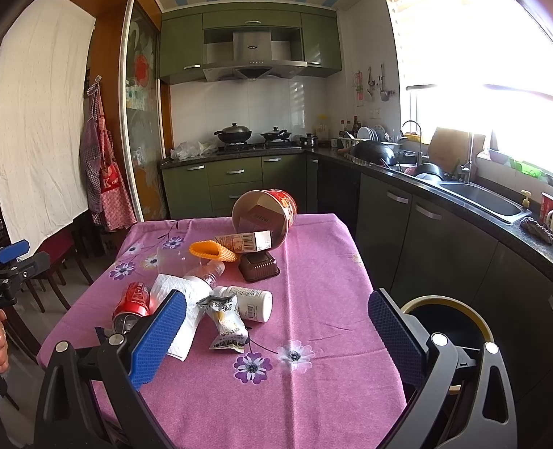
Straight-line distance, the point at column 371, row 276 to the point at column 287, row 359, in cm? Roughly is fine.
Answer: 104 centimetres.
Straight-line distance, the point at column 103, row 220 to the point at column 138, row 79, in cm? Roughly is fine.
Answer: 106 centimetres.
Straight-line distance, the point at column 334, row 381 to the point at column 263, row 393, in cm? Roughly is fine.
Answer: 9 centimetres.
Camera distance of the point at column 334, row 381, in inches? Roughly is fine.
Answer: 8 inches.
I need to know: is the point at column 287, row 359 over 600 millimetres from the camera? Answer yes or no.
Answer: No.
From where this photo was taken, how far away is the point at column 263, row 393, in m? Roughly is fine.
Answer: 0.20 metres.
